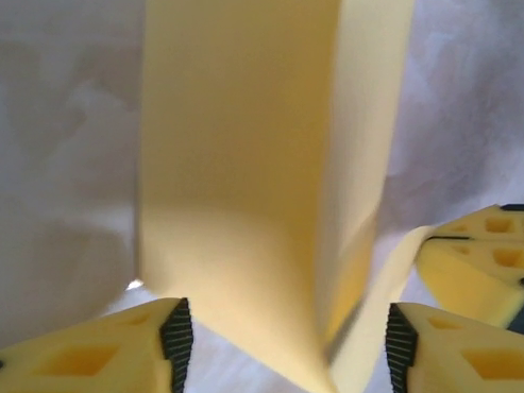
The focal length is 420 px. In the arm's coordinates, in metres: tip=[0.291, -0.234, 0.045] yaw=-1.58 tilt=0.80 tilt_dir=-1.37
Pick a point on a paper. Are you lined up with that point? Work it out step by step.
Paper: pixel (262, 123)
Going straight down, the gripper lands at: (209, 268)
Error right in the picture: about 0.020 m
Error up in the picture: about 0.038 m
Picture right, in the arm's axes = (cos(yaw), sin(yaw)) = (cos(-1.58), sin(-1.58)) = (-0.009, -1.000)
Picture up, in the arm's axes = (-sin(yaw), cos(yaw)) = (1.000, -0.009)
Move = error right * picture right + error up * picture up = 0.020 * (-0.009, -1.000) + 0.038 * (1.000, -0.009) = (0.038, -0.020) m
Target = tip + move = (0.291, -0.234) + (0.038, -0.020) = (0.329, -0.254) m
Length of the move = sqrt(0.038^2 + (-0.020)^2) = 0.043 m
Lined up (within 0.02 m)? 0.043 >= 0.02, so no
